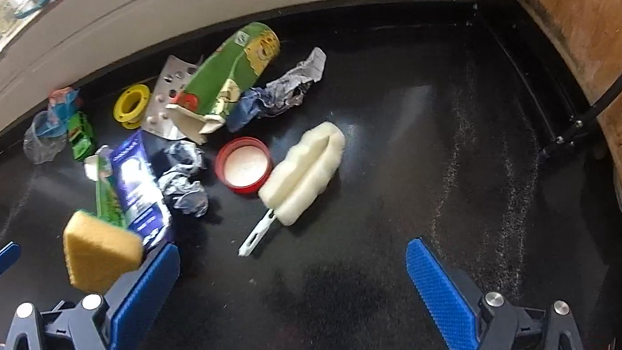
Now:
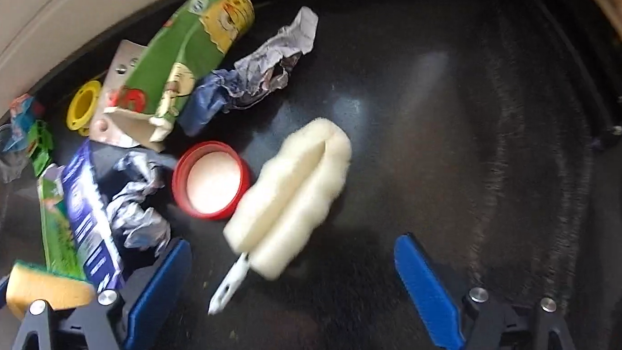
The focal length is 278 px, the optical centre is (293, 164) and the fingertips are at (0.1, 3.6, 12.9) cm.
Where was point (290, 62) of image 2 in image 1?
[305, 86]
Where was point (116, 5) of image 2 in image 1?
[167, 26]
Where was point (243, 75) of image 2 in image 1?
[272, 93]
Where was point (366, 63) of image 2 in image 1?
[361, 91]
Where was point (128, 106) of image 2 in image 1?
[185, 105]
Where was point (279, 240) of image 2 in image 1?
[296, 197]
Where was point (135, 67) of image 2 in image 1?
[187, 78]
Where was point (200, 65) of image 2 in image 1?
[242, 82]
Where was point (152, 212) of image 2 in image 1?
[198, 184]
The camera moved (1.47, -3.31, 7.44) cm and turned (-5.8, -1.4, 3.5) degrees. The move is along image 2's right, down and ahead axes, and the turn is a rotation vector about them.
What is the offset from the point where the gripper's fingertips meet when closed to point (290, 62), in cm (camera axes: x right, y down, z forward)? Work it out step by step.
Same point in image 1: (305, 86)
Lens distortion: small
Without the rotation = (305, 86) rotated by (5.8, 1.4, -3.5) degrees = (307, 54)
Disparity in x = 307 - 290 = 17 px
Pixels from centre = 307 - 293 = 14 px
Depth = (focal length · move right - pixels from centre · move ahead) / disparity = (278 · 1.47 - 14 · 7.44) / 17 = (408.66 - 104.16) / 17 = 304.5 / 17 = 17.9 cm
Right of the camera ≈ -0.2 cm
Down from the camera ≈ -6.9 cm
From the fingertips = (right, down, depth) - fingertips = (-0.2, -6.9, 17.9) - (0.1, 3.6, 12.9) = (-0.3, -10.5, 5.0) cm
Would the fingertips close on that exact spot? no
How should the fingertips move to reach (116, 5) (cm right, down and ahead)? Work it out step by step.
Same point in image 1: (167, 26)
Lens distortion: too large to triangulate
Estimated depth ≈ 19.4 cm
Right of the camera ≈ -17.1 cm
Down from the camera ≈ -15.3 cm
From the fingertips = (right, down, depth) - fingertips = (-17.1, -15.3, 19.4) - (0.1, 3.6, 12.9) = (-17.2, -18.9, 6.5) cm
Would the fingertips close on that exact spot? no
